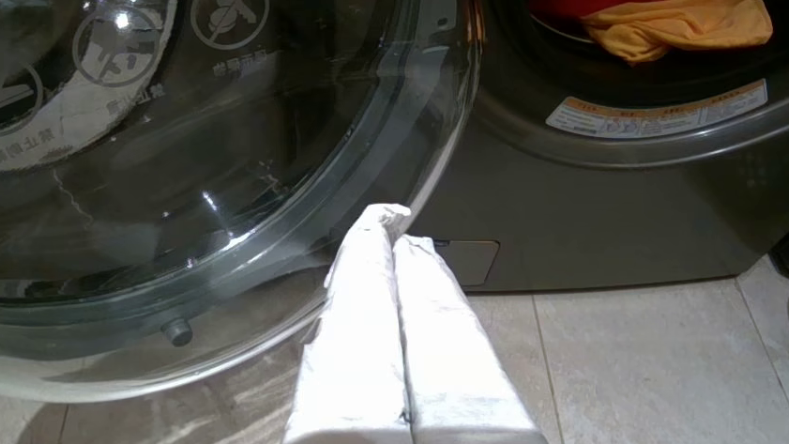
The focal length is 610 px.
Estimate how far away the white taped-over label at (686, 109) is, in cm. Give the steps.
Physical size ≈ 25.0 cm
Opposite edges: (546, 122), (765, 103)
Apparent size = sqrt((765 - 546)^2 + (122 - 103)^2) = 220 px
Depth = focal length * physical size / apparent size = 610 * 25.0 / 220 = 69.3 cm
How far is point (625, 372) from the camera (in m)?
0.90
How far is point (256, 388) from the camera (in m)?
0.90
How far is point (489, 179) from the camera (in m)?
0.73
